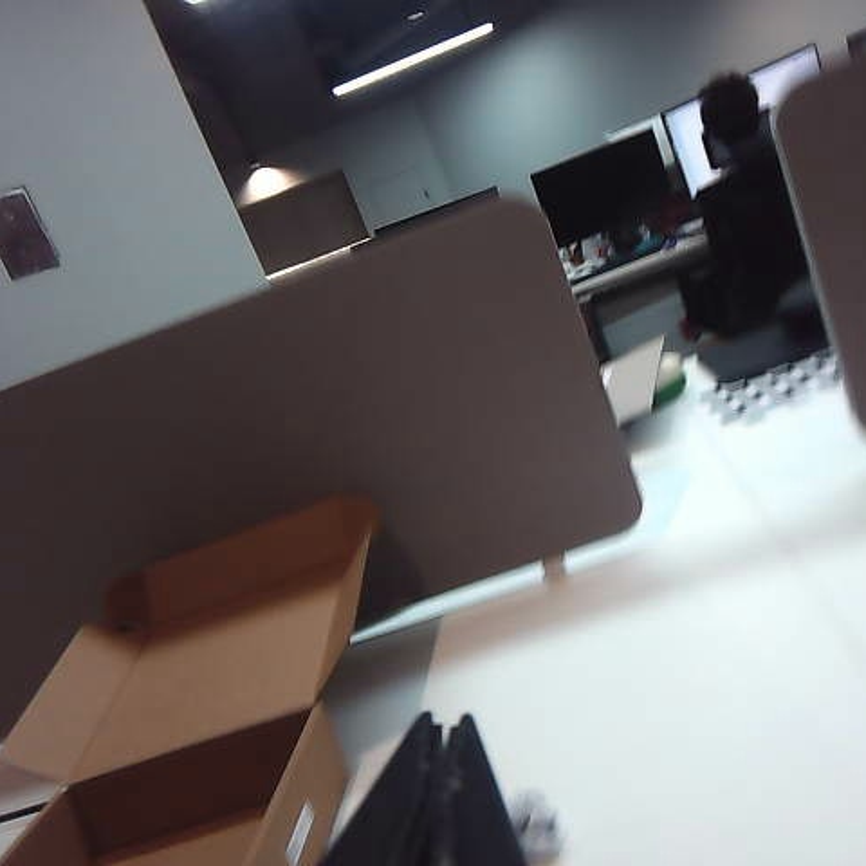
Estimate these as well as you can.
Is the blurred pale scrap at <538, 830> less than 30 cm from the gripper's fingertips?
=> No.
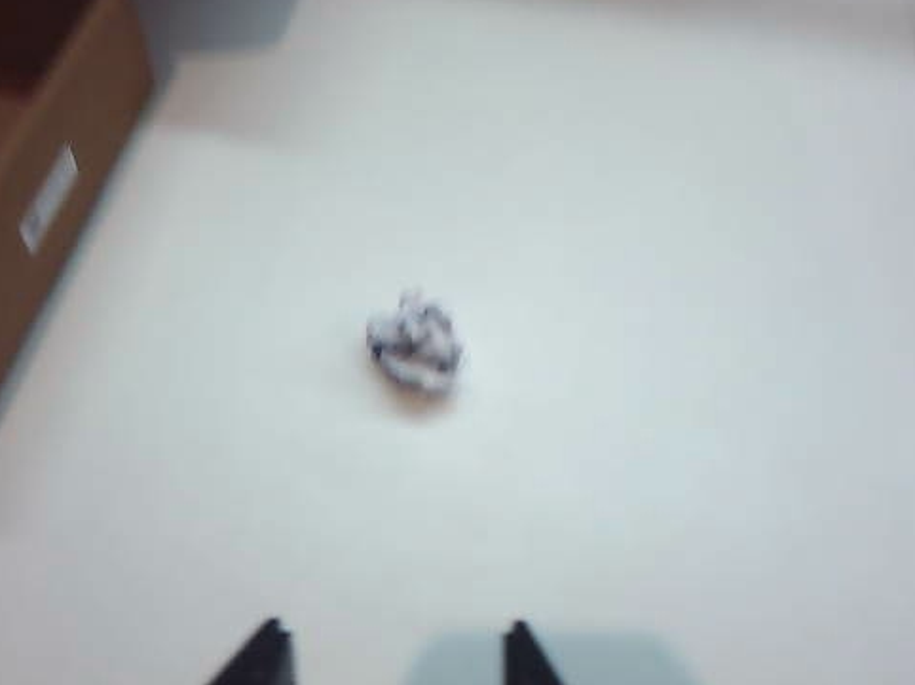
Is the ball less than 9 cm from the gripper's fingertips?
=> No.
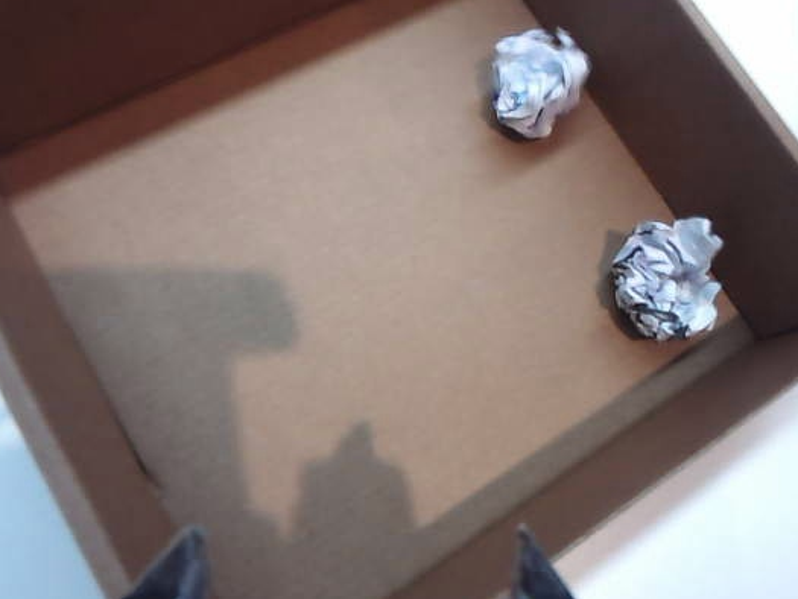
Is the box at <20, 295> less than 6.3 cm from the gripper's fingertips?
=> No.
